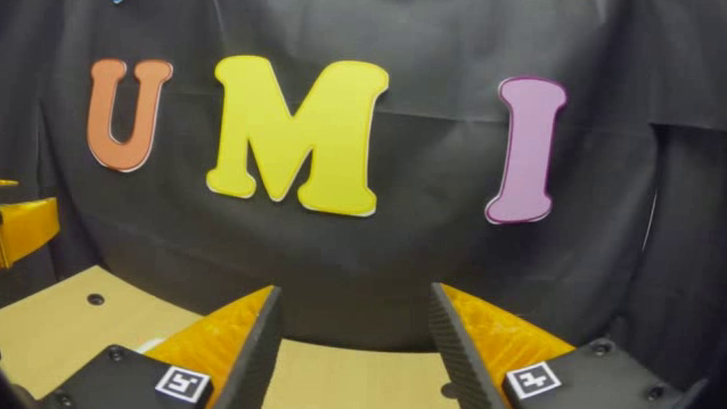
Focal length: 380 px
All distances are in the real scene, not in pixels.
The estimated distance from pixel (103,255) to pixel (642,95) is 141 centimeters.
From pixel (654,303) to pixel (488,256) it is 57 centimeters.
Pixel (488,256) has a depth from the camera of 73 centimeters.
Between pixel (103,255) and pixel (236,37), the one closer to the camera is pixel (236,37).
The camera's distance to pixel (373,201) comes out to 71 centimeters.
The camera sees pixel (573,313) at a depth of 77 centimeters.
